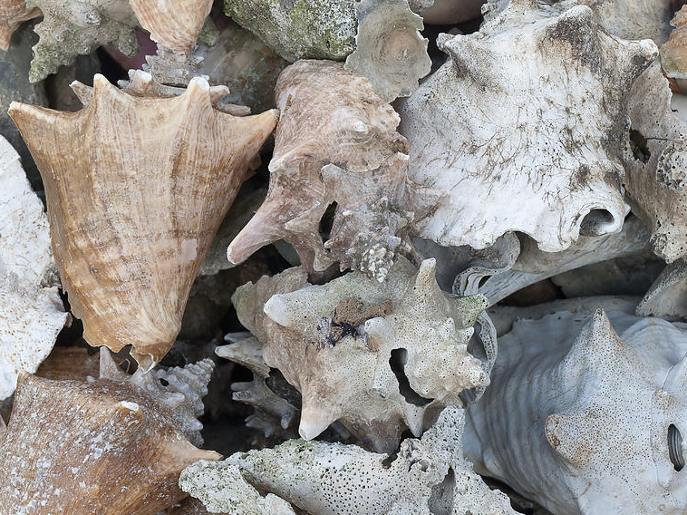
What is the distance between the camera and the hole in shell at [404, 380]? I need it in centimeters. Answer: approx. 64.3 cm
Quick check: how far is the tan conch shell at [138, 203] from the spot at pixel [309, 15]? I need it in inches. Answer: approx. 6.1 in
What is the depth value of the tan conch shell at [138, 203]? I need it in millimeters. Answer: approx. 639 mm
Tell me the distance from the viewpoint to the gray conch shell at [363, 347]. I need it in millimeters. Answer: approx. 610 mm
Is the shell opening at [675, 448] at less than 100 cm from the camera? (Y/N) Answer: Y
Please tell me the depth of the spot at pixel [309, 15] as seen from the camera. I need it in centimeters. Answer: approx. 65.9 cm
